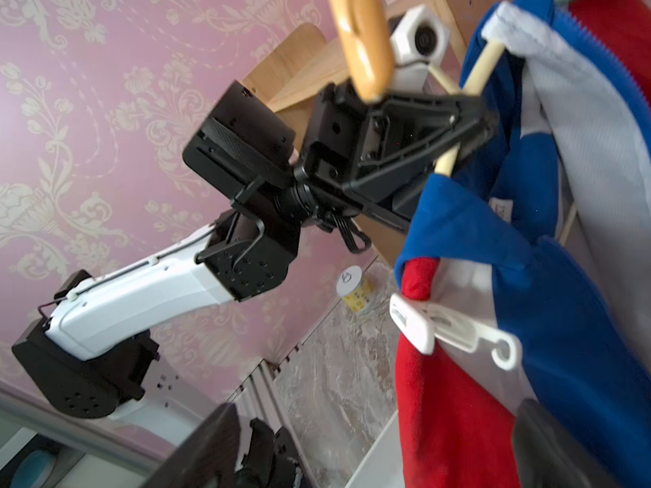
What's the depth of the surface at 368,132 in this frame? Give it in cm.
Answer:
Roughly 21.2 cm
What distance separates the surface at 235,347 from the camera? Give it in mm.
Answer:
Roughly 901 mm
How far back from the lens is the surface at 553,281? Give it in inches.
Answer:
Roughly 7.2 in
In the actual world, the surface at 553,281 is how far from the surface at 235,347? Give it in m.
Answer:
Roughly 0.816 m
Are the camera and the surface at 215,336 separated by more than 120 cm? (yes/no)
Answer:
No
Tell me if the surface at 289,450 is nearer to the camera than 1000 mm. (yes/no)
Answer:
Yes
